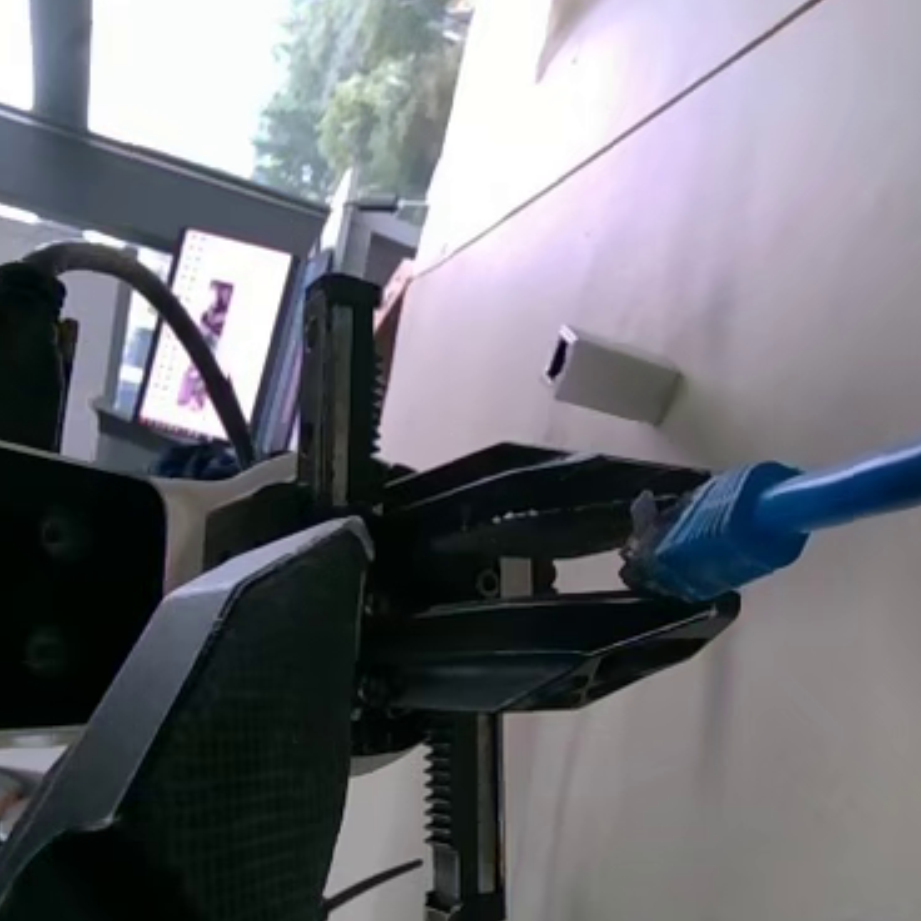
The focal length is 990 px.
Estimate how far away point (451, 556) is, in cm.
15.6
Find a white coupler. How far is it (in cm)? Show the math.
Location: (614, 379)
Edge pixels: (552, 359), (673, 400)
Size in pixels = √((673 - 552)² + (400 - 359)²) = 128 px
Real size ≈ 4.0 cm
Depth = focal length · real size / size in pixels = 990 · 4.0 / 128 = 30.9 cm
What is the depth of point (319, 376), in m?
0.188
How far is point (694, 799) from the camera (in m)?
0.224
